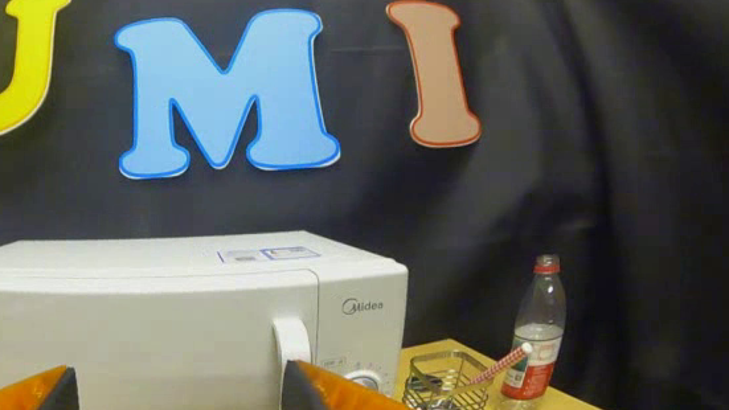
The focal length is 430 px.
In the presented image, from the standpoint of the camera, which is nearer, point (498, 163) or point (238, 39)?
point (238, 39)

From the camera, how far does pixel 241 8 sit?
63.6 centimetres

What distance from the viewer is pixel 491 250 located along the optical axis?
2.470 feet

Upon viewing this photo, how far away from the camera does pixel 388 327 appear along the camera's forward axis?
32.1 centimetres

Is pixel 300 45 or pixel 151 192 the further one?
pixel 300 45

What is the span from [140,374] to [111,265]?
11.7 cm

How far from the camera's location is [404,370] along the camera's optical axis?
1.918 feet

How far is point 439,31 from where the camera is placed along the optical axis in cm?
74.9

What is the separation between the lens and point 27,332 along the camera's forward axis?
0.708ft

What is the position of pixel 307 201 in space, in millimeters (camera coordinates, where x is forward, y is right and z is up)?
(654, -86, 6)

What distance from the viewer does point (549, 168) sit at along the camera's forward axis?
0.80 metres

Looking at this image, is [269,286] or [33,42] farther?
[33,42]

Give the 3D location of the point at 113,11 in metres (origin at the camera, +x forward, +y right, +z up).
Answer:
(0.562, -0.382, 0.380)

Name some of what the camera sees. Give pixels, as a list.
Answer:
- wire mesh basket (443,388)
- clear plastic bottle (536,341)

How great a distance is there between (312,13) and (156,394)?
67.8 centimetres

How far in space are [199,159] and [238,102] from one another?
0.390ft

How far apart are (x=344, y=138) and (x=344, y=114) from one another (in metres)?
0.04

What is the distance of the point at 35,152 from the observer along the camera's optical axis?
51.0 centimetres
